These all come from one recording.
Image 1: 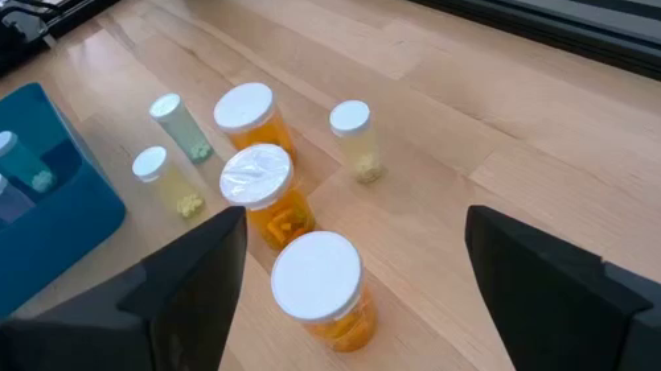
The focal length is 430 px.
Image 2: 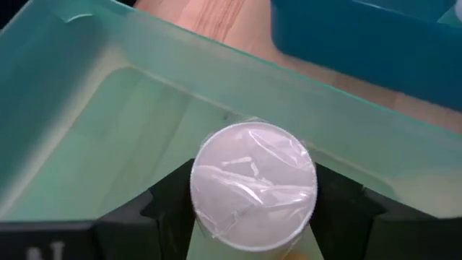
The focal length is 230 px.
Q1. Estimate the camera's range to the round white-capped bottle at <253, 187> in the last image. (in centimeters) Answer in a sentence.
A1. The round white-capped bottle at <253, 187> in the last image is at a depth of 8.1 cm.

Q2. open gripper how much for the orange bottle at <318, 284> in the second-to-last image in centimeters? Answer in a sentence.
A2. Edge to edge, the orange bottle at <318, 284> in the second-to-last image spans 4.4 cm.

